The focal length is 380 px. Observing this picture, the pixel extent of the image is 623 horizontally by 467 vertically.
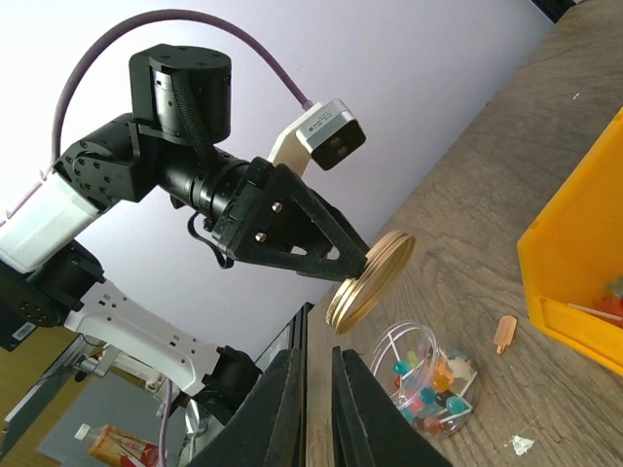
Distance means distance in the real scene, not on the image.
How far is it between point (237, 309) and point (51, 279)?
0.449 meters

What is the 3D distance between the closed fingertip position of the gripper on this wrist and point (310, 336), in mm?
641

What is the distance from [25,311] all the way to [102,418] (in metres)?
3.566

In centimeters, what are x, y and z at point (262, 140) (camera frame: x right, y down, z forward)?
(-9.1, -17.9, 73.3)

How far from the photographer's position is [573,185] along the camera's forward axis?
25.0 cm

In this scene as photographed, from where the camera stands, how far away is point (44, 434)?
9.972 ft

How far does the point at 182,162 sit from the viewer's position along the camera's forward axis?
308 mm

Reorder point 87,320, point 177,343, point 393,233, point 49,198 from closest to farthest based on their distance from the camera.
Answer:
point 393,233 → point 49,198 → point 87,320 → point 177,343

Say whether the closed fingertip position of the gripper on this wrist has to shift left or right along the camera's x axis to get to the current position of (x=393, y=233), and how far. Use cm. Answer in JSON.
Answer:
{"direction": "right", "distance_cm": 5.2}

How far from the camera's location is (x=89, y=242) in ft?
2.648

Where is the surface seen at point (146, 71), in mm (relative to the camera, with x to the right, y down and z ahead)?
(-116, -115, 267)

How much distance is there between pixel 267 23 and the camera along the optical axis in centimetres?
66.5

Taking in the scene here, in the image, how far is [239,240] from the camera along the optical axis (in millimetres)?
234

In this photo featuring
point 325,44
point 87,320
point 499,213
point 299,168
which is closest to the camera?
point 299,168

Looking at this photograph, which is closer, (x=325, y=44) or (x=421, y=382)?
(x=421, y=382)

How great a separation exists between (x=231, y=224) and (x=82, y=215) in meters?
0.207

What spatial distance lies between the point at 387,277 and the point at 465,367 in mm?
157

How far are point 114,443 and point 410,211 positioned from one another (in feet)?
2.668

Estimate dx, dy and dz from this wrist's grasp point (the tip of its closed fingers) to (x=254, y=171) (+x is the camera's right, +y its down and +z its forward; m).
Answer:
(-0.038, -0.076, 0.158)

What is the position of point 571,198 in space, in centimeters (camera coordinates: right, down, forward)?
(17.5, -2.3, 25.1)

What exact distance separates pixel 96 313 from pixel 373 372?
1.166ft

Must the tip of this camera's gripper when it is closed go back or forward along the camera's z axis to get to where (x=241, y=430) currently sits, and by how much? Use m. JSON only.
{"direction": "back", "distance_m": 0.039}

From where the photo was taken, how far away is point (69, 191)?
34.5 centimetres

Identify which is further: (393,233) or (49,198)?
(49,198)

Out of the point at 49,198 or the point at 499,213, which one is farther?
the point at 499,213

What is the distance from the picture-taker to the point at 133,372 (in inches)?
56.28

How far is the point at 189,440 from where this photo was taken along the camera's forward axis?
92.0 cm
